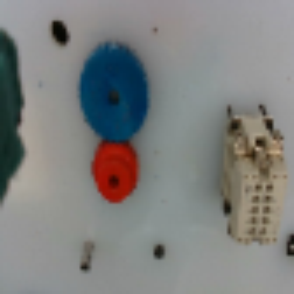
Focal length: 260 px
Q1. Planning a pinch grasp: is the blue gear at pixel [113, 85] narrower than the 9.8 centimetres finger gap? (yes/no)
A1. Yes

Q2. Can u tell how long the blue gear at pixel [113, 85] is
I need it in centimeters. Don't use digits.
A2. Ten centimetres

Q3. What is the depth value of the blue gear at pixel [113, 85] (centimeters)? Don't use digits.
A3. Twenty-eight centimetres

